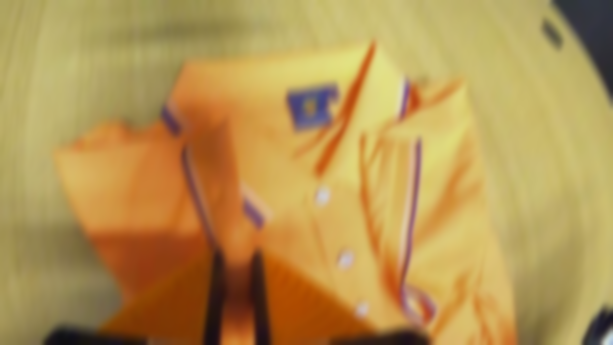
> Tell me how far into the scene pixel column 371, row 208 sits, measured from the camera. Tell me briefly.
Around 20.5 cm.
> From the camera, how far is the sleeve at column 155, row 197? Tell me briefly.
The sleeve at column 155, row 197 sits about 16.9 cm away.
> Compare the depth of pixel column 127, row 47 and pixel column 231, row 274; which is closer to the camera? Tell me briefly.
It looks like pixel column 231, row 274 is nearer.
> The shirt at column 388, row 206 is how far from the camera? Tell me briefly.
About 20.2 cm.
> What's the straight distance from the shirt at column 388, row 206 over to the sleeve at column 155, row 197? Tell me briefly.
Best guess: 14.1 cm.
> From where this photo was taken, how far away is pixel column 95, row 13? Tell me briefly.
The depth is 19.9 cm.
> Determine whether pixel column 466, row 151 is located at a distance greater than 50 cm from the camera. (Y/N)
N
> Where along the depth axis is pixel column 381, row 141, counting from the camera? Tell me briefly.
I'd say 20.9 cm.
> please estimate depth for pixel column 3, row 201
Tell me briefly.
14.8 cm.
